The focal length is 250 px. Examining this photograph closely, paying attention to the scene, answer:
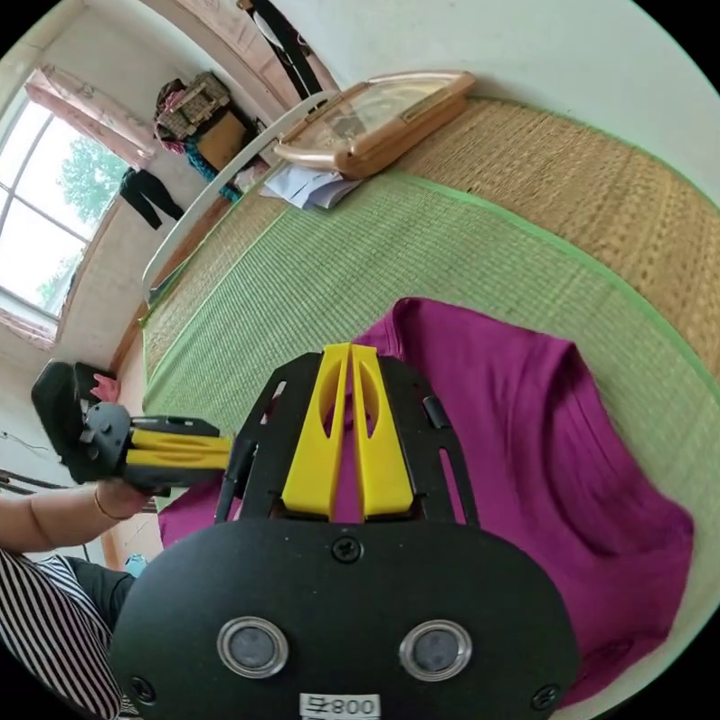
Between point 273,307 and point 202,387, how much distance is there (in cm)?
25.2

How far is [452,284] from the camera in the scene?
0.319 metres

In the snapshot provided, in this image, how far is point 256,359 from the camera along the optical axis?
0.447 m

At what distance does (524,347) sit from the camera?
0.765 feet

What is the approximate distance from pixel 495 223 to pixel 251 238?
0.593m

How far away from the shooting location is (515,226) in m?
0.297

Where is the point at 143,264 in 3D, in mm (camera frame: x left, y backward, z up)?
(3060, -2619, 1355)

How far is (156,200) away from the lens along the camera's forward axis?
215.5 centimetres

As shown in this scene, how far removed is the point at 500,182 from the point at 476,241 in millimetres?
143

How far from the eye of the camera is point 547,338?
8.54 inches

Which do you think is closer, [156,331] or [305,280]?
[305,280]

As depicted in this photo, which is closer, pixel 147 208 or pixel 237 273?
pixel 237 273

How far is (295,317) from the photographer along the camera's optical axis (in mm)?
434

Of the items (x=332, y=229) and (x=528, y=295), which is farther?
(x=332, y=229)

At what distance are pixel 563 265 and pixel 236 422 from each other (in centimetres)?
56.7

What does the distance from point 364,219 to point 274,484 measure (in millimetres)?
474

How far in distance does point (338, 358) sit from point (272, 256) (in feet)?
1.696

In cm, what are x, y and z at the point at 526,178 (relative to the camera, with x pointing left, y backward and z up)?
(-28.4, -30.6, 29.7)

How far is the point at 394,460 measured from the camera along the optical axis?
0.072m

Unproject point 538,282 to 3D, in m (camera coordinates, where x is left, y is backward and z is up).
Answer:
(-0.224, -0.265, 0.094)

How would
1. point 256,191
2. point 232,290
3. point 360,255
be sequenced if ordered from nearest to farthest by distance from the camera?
point 360,255
point 232,290
point 256,191

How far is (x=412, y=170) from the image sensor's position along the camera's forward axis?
0.417 m

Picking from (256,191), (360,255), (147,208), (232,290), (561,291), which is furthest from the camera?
(147,208)
